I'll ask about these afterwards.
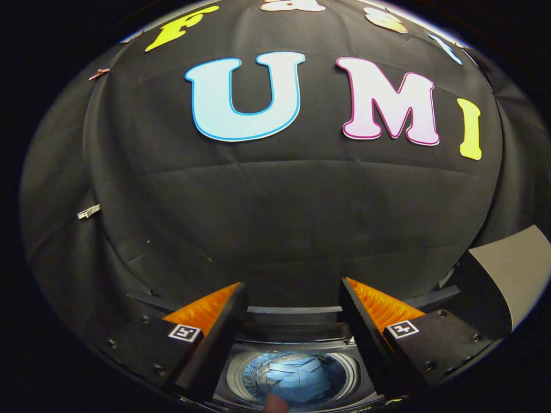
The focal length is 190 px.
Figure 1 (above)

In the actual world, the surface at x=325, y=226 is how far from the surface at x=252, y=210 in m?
0.228 metres
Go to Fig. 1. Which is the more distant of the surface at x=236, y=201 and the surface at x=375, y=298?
the surface at x=236, y=201
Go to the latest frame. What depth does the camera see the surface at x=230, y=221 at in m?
0.551 metres
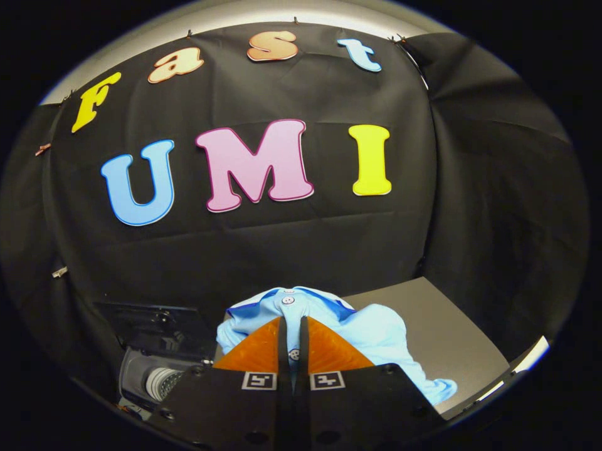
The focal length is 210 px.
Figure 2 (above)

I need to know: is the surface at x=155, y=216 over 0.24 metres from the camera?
yes
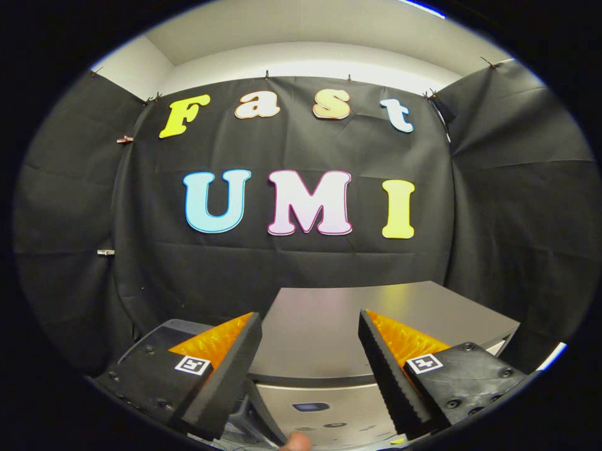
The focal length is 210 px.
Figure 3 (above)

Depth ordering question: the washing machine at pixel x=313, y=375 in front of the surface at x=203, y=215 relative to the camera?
yes
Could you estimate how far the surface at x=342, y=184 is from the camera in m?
0.874 metres
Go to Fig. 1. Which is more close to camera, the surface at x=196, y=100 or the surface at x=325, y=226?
the surface at x=196, y=100
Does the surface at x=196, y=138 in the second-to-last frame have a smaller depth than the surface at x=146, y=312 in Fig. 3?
yes
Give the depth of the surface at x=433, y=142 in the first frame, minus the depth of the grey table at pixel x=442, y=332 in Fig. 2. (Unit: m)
0.201 metres
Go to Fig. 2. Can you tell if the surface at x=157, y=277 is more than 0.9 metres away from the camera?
no
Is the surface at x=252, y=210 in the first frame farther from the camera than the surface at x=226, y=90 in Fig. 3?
no
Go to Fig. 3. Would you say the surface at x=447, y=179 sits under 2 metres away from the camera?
yes
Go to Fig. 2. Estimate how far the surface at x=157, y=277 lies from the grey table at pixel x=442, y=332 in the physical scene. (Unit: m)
0.890 metres
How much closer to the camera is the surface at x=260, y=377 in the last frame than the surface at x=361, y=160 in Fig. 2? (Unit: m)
0.531 metres
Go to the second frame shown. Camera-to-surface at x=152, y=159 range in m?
0.529 metres
